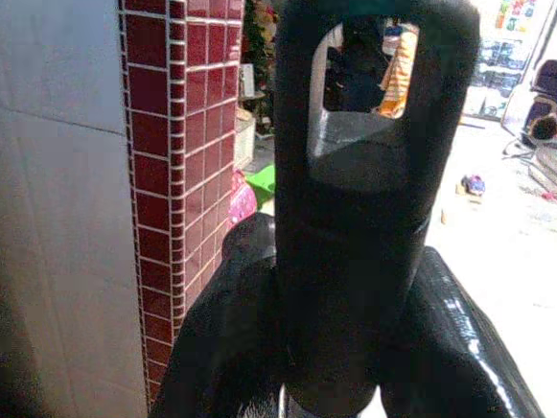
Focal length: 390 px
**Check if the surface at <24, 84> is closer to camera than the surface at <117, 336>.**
Yes

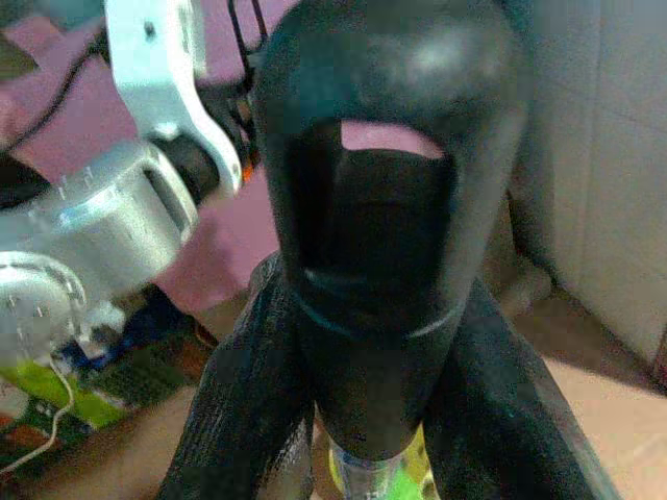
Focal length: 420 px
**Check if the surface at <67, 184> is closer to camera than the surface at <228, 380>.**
No

